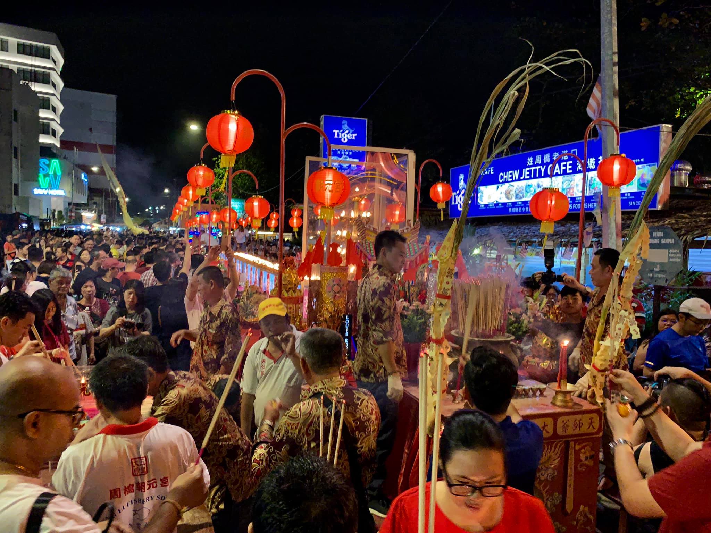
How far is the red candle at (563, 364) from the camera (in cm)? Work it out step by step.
Endpoints: (564, 338), (561, 389)
Real size ≈ 31.0 cm
Apparent size = √((564 - 561)² + (389 - 338)²) = 51 px
Focal length ≈ 500 px
Depth = focal length · real size / apparent size = 500 · 31.0 / 51 = 303.9 cm
